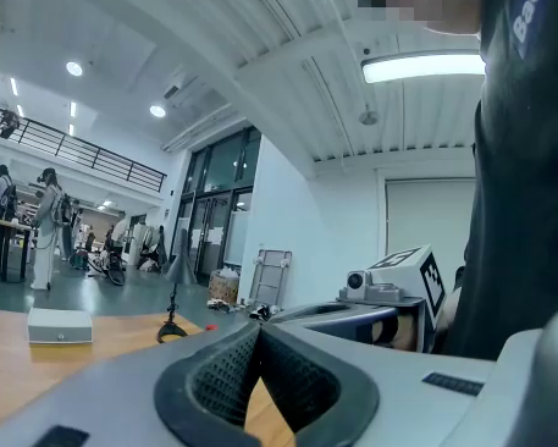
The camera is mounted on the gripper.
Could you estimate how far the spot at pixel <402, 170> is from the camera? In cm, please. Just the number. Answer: 238.3
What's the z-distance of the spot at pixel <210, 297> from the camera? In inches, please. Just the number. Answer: 120.5
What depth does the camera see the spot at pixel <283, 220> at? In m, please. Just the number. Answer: 3.025
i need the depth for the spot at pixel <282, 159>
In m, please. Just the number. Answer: 3.341
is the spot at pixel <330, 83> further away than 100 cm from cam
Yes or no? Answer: yes
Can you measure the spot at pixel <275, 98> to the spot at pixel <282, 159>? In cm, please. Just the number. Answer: 156.6
